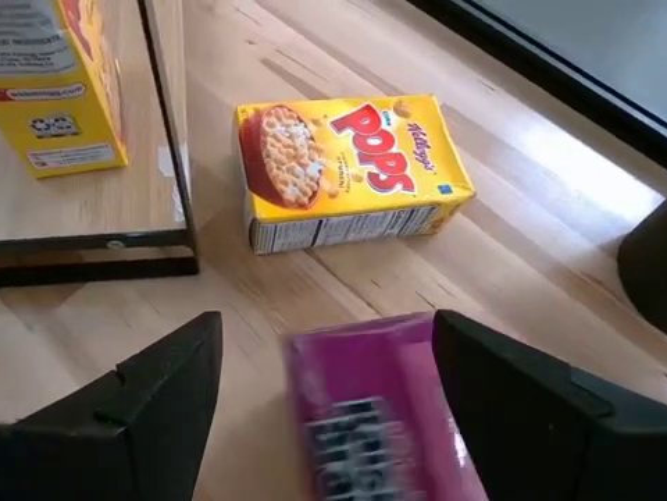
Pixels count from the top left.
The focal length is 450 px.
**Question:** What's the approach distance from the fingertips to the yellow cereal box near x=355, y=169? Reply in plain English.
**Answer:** The gripper's remaining advance to be level with the yellow cereal box near x=355, y=169 is 6in.

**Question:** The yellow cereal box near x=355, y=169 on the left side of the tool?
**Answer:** Nope

